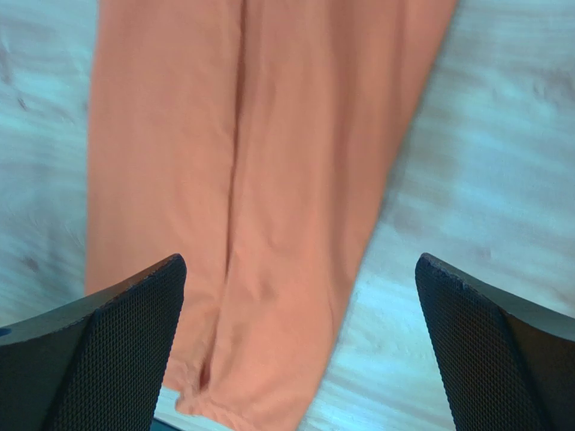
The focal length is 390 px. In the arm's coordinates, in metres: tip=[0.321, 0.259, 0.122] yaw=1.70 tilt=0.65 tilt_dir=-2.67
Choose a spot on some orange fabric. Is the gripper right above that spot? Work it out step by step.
Orange fabric: pixel (254, 91)
Going straight down, the gripper lands at: (346, 196)
Gap right in the picture ≈ -0.059 m
Gap up in the picture ≈ 0.065 m
Picture right, in the arm's axes = (cos(yaw), sin(yaw)) = (cos(1.70), sin(1.70)) = (-0.129, 0.992)
Picture up, in the arm's axes = (-sin(yaw), cos(yaw)) = (-0.992, -0.129)
Move = gap right × picture right + gap up × picture up = -0.059 × (-0.129, 0.992) + 0.065 × (-0.992, -0.129) = (-0.057, -0.067) m
New position = tip + move = (0.321, 0.259) + (-0.057, -0.067) = (0.264, 0.192) m
Distance to move = √((-0.057)² + (-0.067)²) = 0.088 m
Lined up (within 0.02 m)? 0.088 ≥ 0.02, so no
